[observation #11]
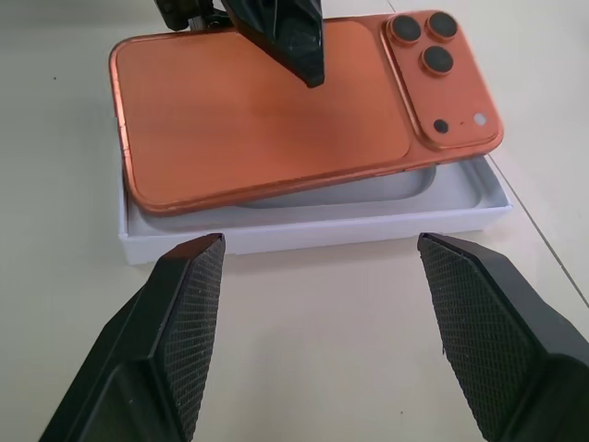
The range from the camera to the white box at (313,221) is 17.9 cm.
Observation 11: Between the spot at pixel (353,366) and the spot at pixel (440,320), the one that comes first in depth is the spot at pixel (440,320).
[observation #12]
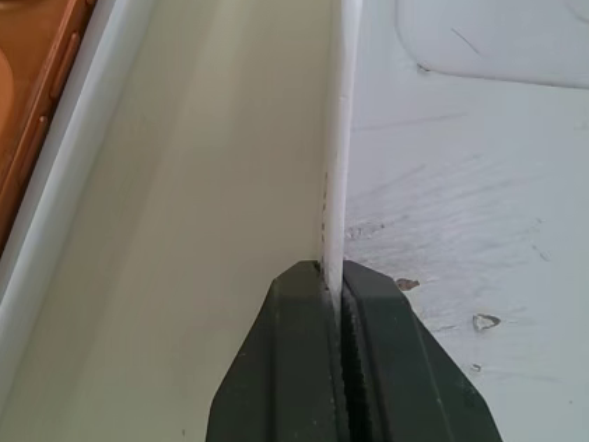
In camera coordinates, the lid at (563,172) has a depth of 11.9 cm.
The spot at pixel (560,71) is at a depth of 11.9 cm.
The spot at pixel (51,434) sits 10.1 cm from the camera.
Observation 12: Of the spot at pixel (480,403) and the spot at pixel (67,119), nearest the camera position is the spot at pixel (480,403).
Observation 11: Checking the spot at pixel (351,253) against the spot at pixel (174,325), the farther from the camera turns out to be the spot at pixel (351,253).
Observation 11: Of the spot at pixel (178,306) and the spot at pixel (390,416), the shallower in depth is the spot at pixel (178,306).
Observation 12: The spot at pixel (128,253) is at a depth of 10.7 cm.
